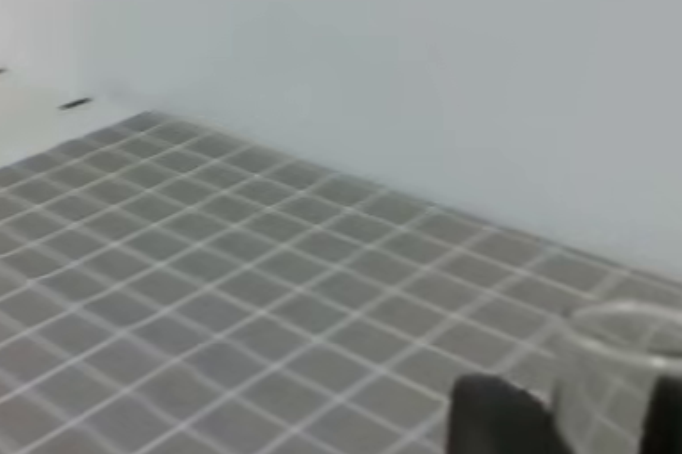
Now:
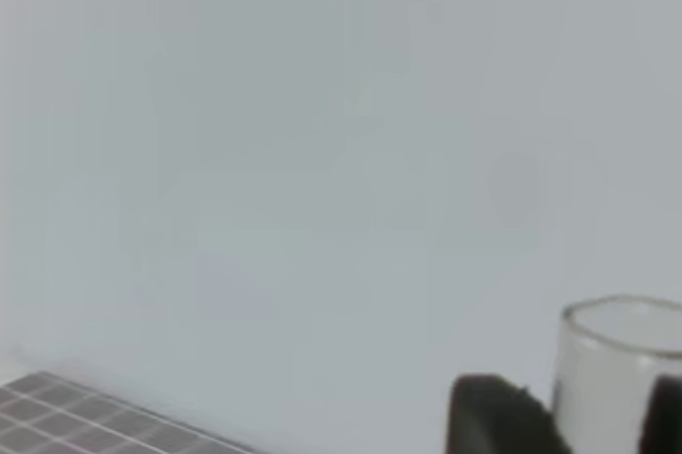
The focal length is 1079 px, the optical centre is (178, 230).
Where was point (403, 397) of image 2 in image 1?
[554, 130]
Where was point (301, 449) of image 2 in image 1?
[433, 184]
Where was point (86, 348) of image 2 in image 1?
[197, 86]
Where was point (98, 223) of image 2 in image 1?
out of view
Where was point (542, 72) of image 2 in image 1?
out of view
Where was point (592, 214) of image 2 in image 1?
out of view
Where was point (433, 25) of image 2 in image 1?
out of view
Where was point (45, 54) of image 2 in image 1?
out of view
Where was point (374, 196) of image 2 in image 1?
out of view
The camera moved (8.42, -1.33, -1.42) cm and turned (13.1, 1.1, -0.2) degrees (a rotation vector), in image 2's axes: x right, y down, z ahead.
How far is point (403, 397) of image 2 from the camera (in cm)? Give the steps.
Match in image 1: (554, 130)
Lens distortion: small
Corrected for the turn = (554, 130) rotated by (-13.1, -1.1, 0.2) degrees = (533, 379)
Parallax in x = 533 - 403 = 130 px
Pixels from centre = 533 - 178 = 355 px
Depth = (focal length * move right - pixels from centre * move ahead) / parallax = (1079 * 8.42 - 355 * (-1.42)) / 130 = (9085.18 - (-504.1)) / 130 = 9589.28 / 130 = 73.8 cm
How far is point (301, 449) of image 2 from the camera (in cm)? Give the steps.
Match in image 1: (433, 184)
Lens distortion: small
Corrected for the turn = (433, 184) rotated by (-13.1, -1.1, 0.2) degrees = (415, 434)
Parallax in x = 415 - 301 = 114 px
Pixels from centre = 415 - 178 = 237 px
Depth = (focal length * move right - pixels from centre * move ahead) / parallax = (1079 * 8.42 - 237 * (-1.42)) / 114 = (9085.18 - (-336.54)) / 114 = 9421.72 / 114 = 82.6 cm
